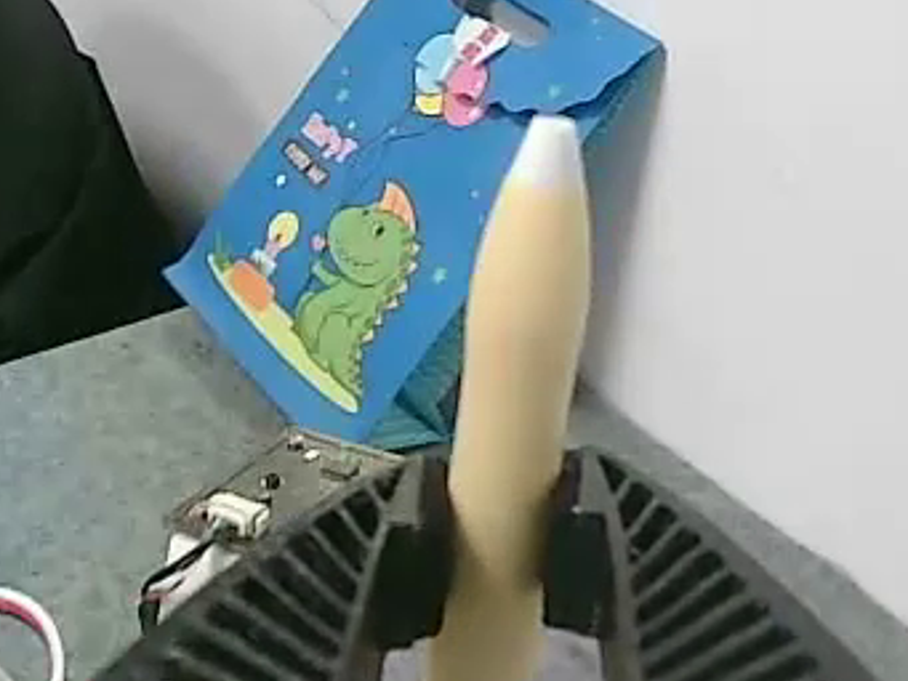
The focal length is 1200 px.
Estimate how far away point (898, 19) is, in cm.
49.4
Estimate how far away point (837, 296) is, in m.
0.549
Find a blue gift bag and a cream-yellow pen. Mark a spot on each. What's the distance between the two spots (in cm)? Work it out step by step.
Blue gift bag: pixel (408, 184), depth ≈ 63.6 cm
Cream-yellow pen: pixel (504, 336), depth ≈ 11.6 cm
Difference in the image plane ≈ 9.5 cm
Depth difference = 63.6 - 11.6 = 52.0 cm
Total distance = √(difference in the image plane² + depth difference²) = √(9.5² + 52.0²) = 52.9 cm
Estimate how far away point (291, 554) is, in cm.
10.7
